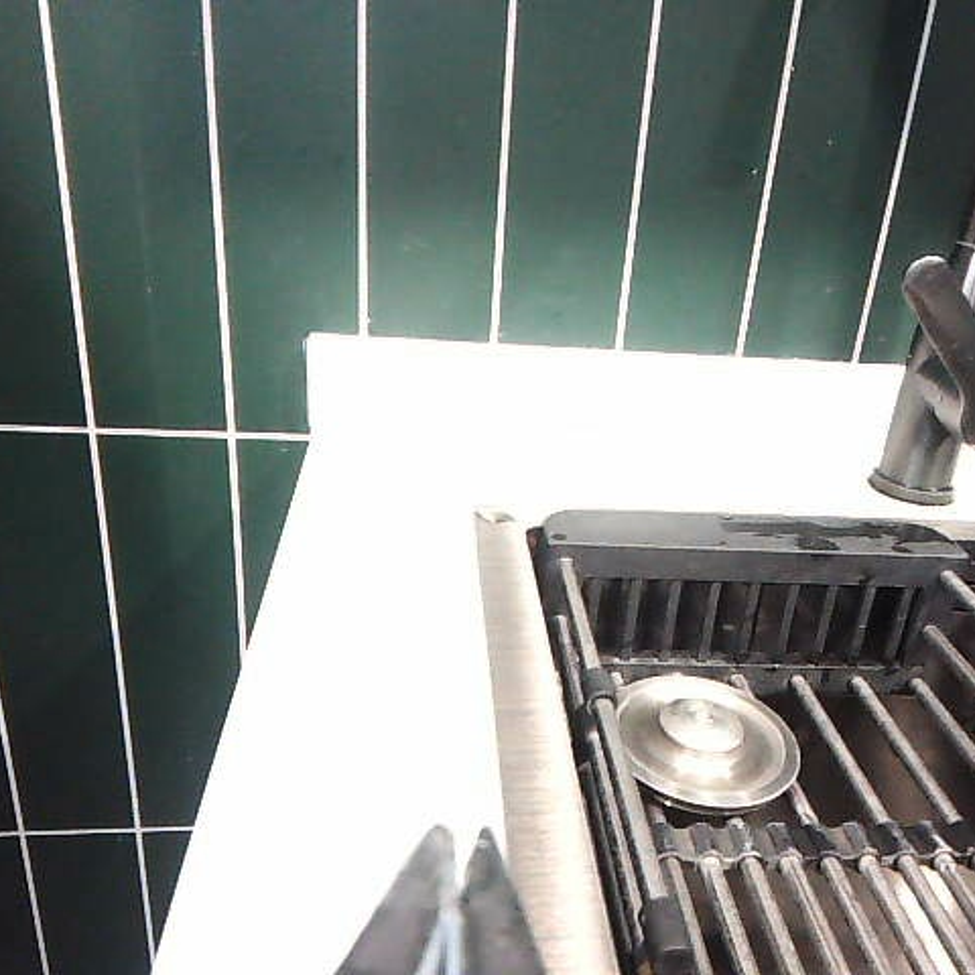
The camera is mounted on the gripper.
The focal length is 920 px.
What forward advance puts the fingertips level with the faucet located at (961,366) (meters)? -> Approx. 0.354 meters
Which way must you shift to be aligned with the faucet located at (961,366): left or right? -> Right
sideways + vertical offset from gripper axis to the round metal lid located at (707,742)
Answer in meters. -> Right by 0.074 meters, down by 0.206 meters
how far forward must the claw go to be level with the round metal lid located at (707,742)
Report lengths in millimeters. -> Approx. 229 millimeters
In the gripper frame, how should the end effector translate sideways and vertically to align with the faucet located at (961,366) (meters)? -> Right by 0.202 meters, down by 0.084 meters
